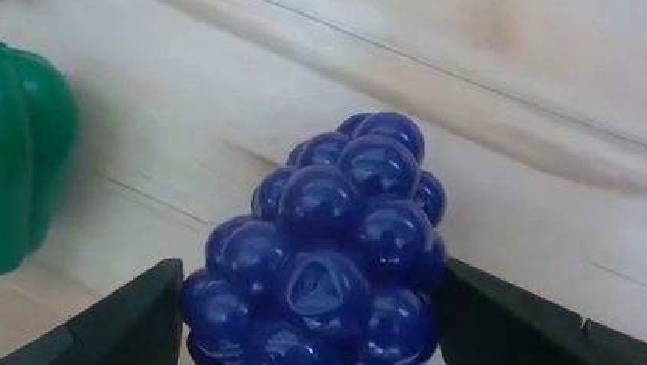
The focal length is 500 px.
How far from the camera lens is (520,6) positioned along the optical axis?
0.396ft

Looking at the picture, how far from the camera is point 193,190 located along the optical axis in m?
0.127

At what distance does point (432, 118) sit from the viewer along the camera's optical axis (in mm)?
123

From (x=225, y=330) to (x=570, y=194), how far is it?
85mm

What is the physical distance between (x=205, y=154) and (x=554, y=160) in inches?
3.25

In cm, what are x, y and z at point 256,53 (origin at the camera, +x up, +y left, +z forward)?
(3.2, 1.7, 12.4)

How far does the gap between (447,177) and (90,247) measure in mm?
94

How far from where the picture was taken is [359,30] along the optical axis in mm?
123

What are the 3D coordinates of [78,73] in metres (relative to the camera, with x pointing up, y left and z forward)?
(0.029, 0.065, 0.126)

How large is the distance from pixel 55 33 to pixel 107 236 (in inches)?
2.20

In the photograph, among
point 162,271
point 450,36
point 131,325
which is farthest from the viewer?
point 450,36

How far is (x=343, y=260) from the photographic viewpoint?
8.4 centimetres

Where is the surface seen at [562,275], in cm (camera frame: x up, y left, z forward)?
(-2.2, -5.5, 12.4)

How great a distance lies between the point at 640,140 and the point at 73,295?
0.474 feet

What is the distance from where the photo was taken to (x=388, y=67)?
0.123m

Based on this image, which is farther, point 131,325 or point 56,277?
point 56,277

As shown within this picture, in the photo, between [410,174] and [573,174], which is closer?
[410,174]

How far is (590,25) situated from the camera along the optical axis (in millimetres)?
120

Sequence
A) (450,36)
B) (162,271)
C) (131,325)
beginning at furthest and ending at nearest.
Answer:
(450,36) > (162,271) > (131,325)

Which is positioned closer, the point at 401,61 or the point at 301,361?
the point at 301,361

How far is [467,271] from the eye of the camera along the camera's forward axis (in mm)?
100

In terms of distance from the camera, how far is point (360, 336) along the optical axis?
0.084m

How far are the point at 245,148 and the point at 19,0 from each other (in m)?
0.073
